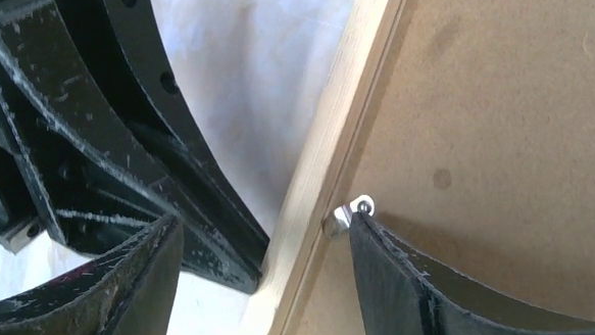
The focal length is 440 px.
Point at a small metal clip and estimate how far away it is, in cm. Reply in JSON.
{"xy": [337, 223], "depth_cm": 15.7}
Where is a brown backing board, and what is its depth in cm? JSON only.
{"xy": [529, 154], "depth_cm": 11.8}
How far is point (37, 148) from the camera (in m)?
0.143
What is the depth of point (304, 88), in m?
0.191
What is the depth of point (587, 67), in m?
0.112
